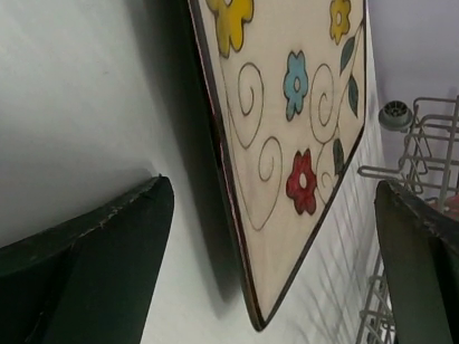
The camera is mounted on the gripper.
Right now, the floral plate at pixel (273, 89) is 7.0 cm from the gripper tips.
